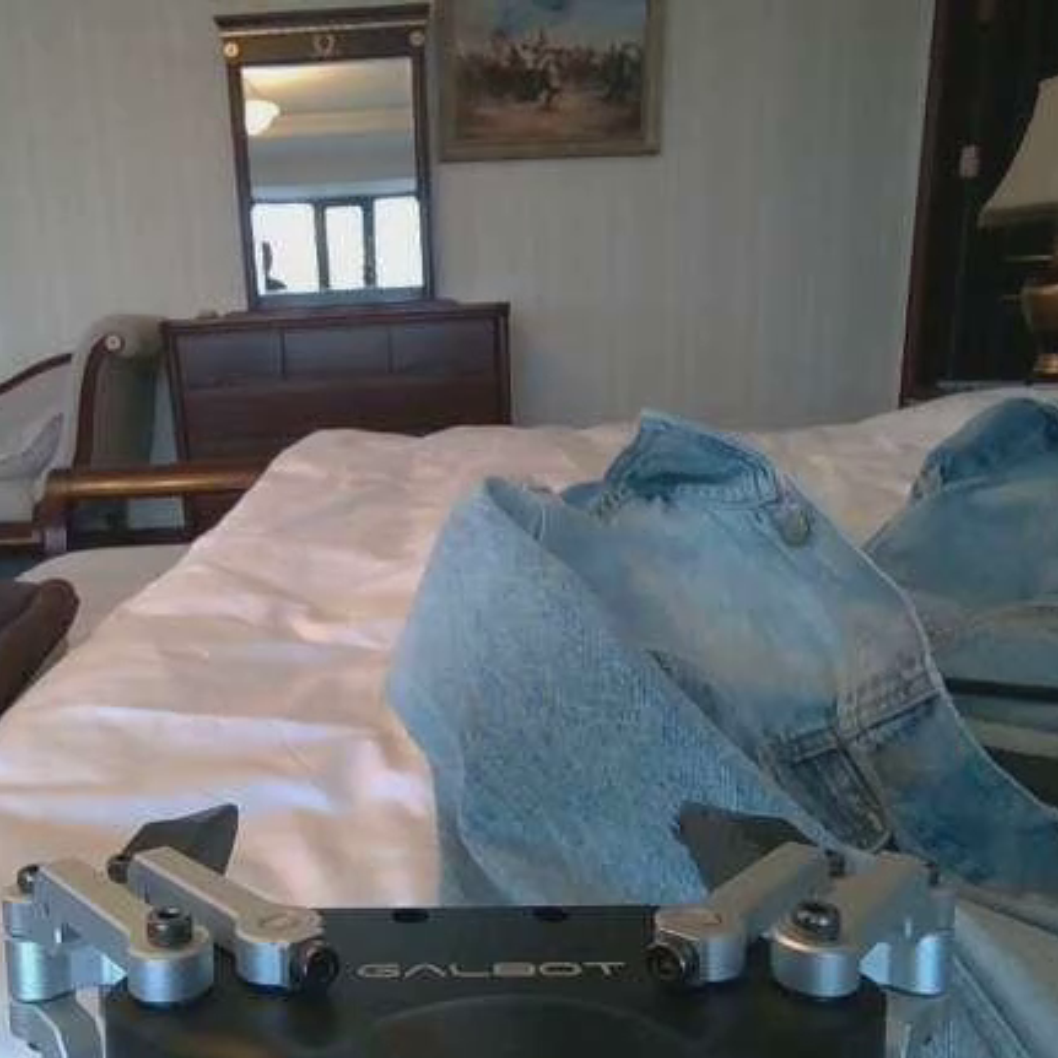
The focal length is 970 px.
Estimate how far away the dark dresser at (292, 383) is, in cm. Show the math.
True span ≈ 113.0 cm
Edge pixels: (169, 391), (508, 371)
Span in pixels = √((508 − 169)² + (391 − 371)²) = 340 px
Distance = focal length × true span / span in pixels = 970 × 113.0 / 340 = 322.4 cm
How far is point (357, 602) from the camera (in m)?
0.77
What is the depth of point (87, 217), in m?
3.51
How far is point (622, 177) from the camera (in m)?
3.51
